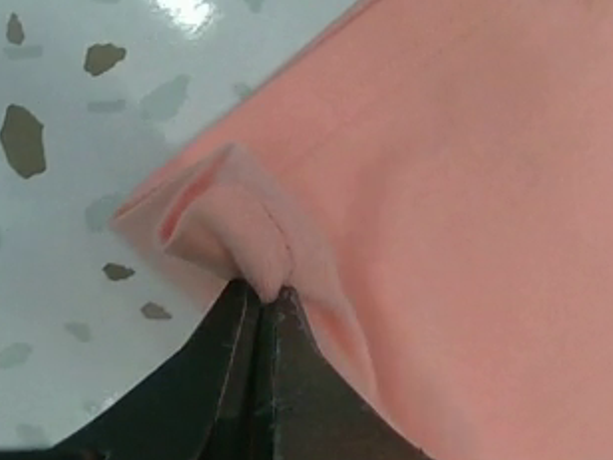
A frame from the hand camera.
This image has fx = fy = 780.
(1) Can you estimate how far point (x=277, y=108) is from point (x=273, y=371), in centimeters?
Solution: about 14.4cm
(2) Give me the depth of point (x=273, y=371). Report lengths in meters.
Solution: about 0.100m
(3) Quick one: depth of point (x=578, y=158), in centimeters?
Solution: about 25.0cm
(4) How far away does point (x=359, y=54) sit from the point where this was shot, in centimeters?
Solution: about 23.4cm
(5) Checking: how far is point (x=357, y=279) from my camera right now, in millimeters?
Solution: about 244mm
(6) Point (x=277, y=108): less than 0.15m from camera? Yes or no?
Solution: no
